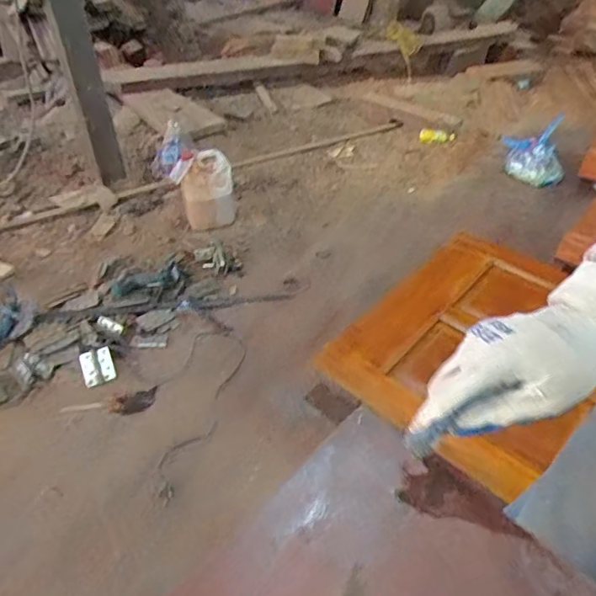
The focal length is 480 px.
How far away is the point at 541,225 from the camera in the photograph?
2.04m

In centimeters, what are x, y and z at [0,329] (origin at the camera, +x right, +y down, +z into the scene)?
(-92.2, 9.8, 149.2)

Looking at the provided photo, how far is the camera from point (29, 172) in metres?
2.52

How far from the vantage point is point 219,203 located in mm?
1958

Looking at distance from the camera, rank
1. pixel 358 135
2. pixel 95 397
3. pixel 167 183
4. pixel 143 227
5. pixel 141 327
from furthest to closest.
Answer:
1. pixel 358 135
2. pixel 167 183
3. pixel 143 227
4. pixel 141 327
5. pixel 95 397

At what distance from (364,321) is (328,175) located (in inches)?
44.88

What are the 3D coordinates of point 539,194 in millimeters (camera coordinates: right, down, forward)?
(1082, -467, 2160)

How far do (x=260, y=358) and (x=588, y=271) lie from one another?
1186 millimetres

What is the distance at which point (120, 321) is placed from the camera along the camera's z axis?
1.54 metres

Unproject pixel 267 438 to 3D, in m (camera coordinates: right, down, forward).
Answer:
(-0.079, 0.360, 1.237)

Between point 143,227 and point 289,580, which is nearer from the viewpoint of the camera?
point 289,580

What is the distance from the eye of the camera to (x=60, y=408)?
131.5cm

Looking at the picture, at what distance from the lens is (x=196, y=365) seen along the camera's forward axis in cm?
141.8

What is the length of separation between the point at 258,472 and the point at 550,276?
1143 millimetres

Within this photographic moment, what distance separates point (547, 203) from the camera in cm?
212.9

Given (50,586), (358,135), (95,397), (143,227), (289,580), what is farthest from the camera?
(358,135)

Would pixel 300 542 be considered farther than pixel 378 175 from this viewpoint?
No

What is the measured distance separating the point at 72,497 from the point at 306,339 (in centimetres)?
76.6

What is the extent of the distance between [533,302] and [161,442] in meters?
1.13

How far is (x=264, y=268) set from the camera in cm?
178.4

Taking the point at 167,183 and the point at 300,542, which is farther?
the point at 167,183

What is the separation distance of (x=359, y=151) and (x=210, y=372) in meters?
1.53

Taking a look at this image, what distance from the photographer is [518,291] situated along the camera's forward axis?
1.48 meters
